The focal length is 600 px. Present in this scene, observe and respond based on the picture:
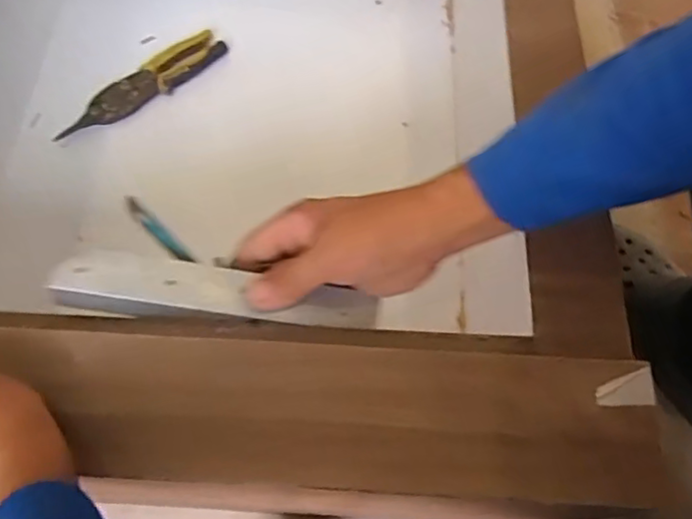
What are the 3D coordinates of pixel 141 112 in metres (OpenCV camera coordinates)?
(-0.253, -0.182, 0.739)

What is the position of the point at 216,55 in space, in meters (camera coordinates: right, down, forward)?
(-0.167, -0.262, 0.771)

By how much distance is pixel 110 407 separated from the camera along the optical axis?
1.155ft

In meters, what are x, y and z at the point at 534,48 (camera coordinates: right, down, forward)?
(0.162, -0.182, 0.520)

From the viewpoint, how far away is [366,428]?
353mm

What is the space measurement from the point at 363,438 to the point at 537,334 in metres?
0.137

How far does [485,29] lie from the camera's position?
80.5 centimetres

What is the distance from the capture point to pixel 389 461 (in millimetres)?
345

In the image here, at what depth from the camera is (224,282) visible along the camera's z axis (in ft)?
1.288

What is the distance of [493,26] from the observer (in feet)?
2.625

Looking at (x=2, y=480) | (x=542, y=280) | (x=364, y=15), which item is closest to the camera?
(x=2, y=480)

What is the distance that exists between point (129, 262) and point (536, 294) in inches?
10.69

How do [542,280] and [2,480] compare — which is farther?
[542,280]

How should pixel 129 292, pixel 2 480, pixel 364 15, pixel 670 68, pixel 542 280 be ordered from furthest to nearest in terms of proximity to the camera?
1. pixel 364 15
2. pixel 542 280
3. pixel 129 292
4. pixel 670 68
5. pixel 2 480

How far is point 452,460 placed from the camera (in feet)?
1.135

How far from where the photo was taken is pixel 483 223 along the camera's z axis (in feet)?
1.249

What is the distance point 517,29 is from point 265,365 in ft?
1.240

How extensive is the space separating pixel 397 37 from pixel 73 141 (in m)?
0.445

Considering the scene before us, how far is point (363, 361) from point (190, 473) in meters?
0.119

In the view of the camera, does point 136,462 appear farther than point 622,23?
No

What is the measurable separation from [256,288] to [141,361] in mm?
83

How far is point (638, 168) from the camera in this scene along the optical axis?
0.331m

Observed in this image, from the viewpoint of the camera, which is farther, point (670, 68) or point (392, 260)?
point (392, 260)
